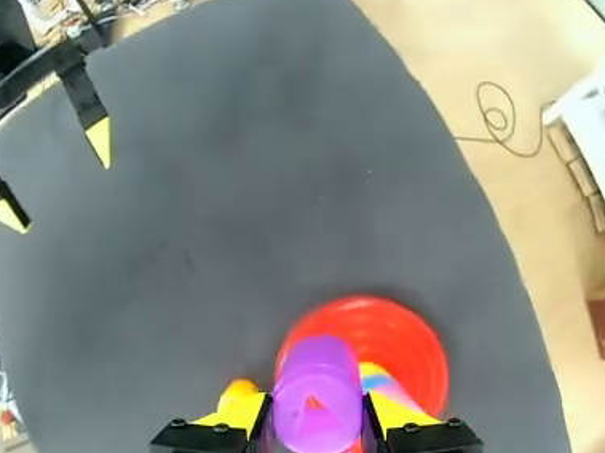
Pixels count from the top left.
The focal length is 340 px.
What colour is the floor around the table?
Light tan
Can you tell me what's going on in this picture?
A gripper with yellow-tipped fingers is holding a purple cup-like object near a round red dish on a dark grey table, with another gripper at the upper left.
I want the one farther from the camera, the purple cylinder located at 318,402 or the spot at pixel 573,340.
The spot at pixel 573,340
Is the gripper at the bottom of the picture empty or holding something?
Holding something
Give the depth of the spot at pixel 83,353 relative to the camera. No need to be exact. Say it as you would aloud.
Three hundred twenty-one millimetres
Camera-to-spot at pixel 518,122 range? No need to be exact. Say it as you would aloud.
One thousand two hundred six millimetres
